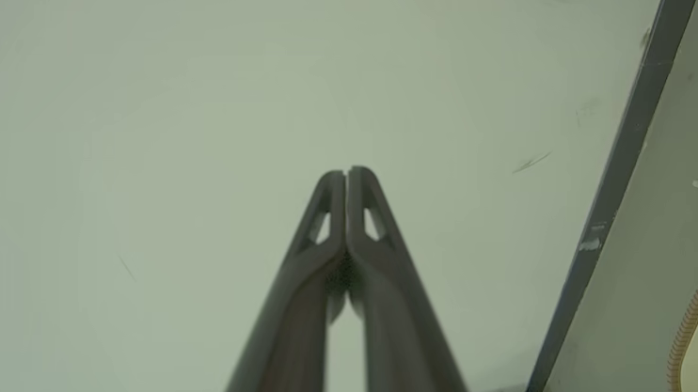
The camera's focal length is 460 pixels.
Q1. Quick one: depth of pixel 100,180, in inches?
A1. 23.5 in.

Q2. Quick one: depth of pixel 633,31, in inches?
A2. 23.7 in.

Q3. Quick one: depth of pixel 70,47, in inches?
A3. 19.2 in.

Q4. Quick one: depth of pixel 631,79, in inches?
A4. 25.8 in.

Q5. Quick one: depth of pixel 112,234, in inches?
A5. 25.6 in.

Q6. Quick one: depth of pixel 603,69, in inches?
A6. 25.1 in.

